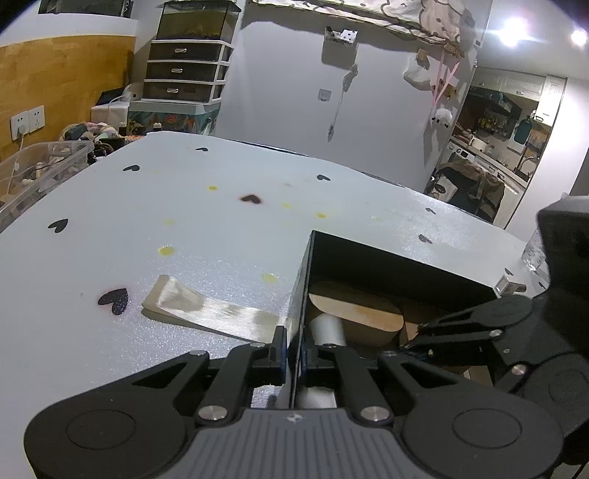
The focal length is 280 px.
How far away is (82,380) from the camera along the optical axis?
135 millimetres

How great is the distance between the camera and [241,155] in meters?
0.507

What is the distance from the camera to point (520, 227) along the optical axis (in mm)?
1587

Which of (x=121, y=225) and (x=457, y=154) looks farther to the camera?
(x=457, y=154)

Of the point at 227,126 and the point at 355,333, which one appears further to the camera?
the point at 227,126

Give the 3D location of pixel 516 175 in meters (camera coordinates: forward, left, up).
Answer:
(1.633, -1.865, 0.783)

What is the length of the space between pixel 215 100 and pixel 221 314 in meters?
1.147

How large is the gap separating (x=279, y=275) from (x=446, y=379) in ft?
0.689

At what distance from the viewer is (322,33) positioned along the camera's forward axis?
0.878 metres

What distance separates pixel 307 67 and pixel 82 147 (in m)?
1.004

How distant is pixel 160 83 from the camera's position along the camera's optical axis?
0.852 meters

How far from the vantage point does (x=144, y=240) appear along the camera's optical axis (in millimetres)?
258

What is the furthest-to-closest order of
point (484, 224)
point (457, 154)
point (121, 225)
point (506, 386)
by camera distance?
1. point (457, 154)
2. point (484, 224)
3. point (121, 225)
4. point (506, 386)

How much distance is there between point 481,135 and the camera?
8.540 ft

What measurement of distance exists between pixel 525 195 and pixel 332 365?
7.866ft

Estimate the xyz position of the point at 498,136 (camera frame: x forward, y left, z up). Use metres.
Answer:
(2.289, -2.428, 1.565)

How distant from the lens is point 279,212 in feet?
1.195

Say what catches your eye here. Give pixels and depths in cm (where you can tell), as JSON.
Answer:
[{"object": "black open box", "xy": [385, 258], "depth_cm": 22.1}, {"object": "rounded wooden block", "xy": [363, 314], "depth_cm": 21.8}, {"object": "white heart-patterned table", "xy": [183, 228], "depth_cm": 28.8}, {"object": "flat beige strip", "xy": [205, 309], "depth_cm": 21.3}, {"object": "clear plastic bin", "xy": [36, 173]}]
